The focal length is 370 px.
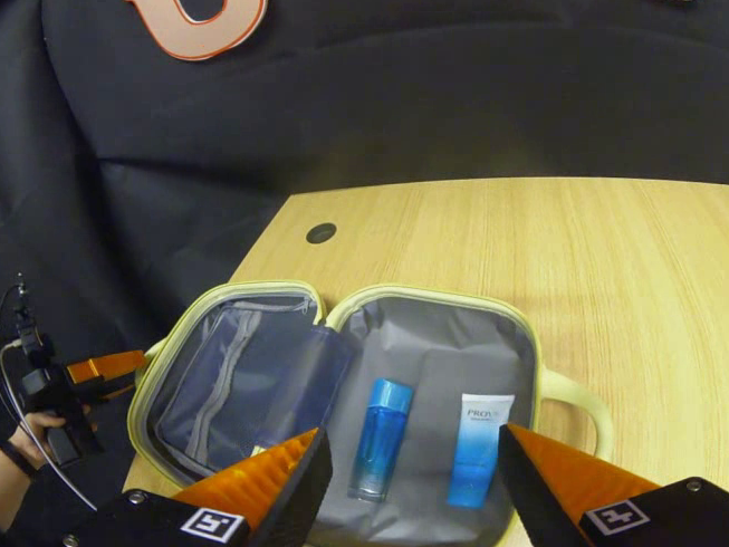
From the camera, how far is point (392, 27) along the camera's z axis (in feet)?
1.192

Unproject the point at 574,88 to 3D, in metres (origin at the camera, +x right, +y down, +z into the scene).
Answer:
(0.278, -0.293, 0.370)

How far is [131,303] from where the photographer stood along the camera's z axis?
76.3cm

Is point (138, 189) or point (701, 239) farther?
point (138, 189)

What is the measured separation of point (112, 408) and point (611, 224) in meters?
1.294

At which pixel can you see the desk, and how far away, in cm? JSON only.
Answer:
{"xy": [691, 315], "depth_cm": 30.8}

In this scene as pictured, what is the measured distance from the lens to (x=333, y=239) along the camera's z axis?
628mm

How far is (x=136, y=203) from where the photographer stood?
68.3 cm

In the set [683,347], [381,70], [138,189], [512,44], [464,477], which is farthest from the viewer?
[138,189]

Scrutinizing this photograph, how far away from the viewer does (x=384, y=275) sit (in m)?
0.527

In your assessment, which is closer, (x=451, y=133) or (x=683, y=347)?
(x=683, y=347)

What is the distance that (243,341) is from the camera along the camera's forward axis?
0.438 metres

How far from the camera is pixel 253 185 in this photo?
71.1cm

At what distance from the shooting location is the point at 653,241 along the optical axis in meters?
0.405

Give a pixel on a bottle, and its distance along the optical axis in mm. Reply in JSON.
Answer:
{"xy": [380, 438], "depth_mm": 297}

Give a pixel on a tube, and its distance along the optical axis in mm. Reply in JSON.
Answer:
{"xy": [480, 449], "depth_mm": 271}

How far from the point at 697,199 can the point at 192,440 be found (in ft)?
2.889

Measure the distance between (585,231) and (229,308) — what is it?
1.751 ft

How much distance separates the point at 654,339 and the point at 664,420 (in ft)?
0.374

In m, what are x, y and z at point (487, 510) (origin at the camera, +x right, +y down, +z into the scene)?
(0.098, 0.231, 0.231)
